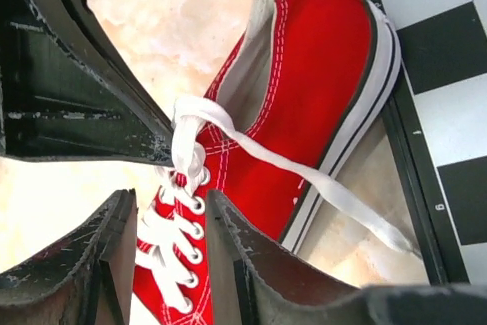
[request] Starting from the middle of the photo, should the arm slide right or left to touch the white shoelace at <162, 231>?
1. right 2. left
[reply] 2. left
[request] To drag a selection box from the center of the white shoelace at <162, 231> to the center of the shoe at <268, 135> in top-origin pixel coordinates, would the y displacement be positive or negative?
1. positive 2. negative
[reply] 2. negative
[request] Relative to the gripper, which way, right or left in the camera view, is the shoe at <268, 135>'s sideways misalignment?
1. right 2. left
[reply] 1. right
[request] If the image were mirrored left-to-right, which side would the shoe at <268, 135> be on relative to the white shoelace at <162, 231>, left or right?
1. right 2. left
[reply] 2. left
